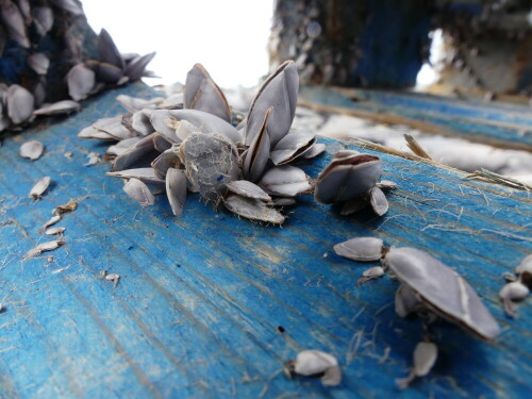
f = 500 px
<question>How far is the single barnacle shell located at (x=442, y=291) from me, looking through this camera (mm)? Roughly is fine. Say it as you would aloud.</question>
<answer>One hundred eleven millimetres</answer>
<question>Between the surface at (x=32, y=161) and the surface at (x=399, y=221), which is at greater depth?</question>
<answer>The surface at (x=32, y=161)</answer>
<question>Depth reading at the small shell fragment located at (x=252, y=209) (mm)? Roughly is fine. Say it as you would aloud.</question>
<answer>One hundred fifty-six millimetres</answer>
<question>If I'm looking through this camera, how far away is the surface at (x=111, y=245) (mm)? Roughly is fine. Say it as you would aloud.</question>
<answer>One hundred fifty-eight millimetres</answer>
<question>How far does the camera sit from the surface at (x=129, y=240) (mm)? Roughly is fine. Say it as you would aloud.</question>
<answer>One hundred fifty-nine millimetres</answer>
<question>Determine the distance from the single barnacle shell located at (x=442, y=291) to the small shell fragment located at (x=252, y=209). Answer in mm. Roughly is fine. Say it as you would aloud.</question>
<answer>Sixty-four millimetres</answer>
